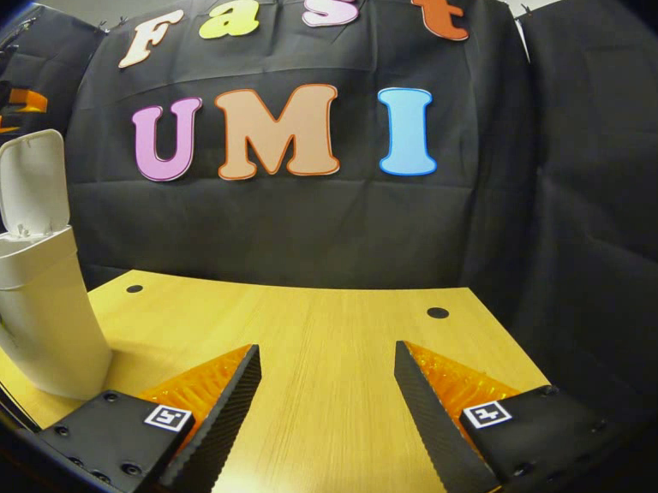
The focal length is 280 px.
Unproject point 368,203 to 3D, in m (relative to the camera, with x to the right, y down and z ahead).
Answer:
(0.107, -0.131, 0.737)

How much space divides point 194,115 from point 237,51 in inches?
10.83

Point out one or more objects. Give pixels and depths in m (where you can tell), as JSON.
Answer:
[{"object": "white desktop bin", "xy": [36, 317]}, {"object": "wooden table", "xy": [310, 327], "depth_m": 0.565}]

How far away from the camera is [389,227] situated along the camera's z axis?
750 millimetres

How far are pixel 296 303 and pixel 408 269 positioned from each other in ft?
1.099

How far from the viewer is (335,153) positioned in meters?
0.709

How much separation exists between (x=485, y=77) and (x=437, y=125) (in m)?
0.269

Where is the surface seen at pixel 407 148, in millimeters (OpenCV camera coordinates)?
(210, -295, 690)

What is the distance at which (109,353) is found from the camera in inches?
14.45

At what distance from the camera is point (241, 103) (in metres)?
0.689

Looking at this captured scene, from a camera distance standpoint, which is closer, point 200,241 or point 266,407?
point 266,407

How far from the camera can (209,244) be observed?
2.633ft

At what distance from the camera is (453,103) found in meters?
0.643

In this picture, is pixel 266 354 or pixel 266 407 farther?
pixel 266 354

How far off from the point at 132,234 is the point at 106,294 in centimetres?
28.6

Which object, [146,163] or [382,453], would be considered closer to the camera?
[382,453]

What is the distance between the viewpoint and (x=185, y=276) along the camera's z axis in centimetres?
84.0

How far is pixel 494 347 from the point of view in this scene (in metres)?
0.472
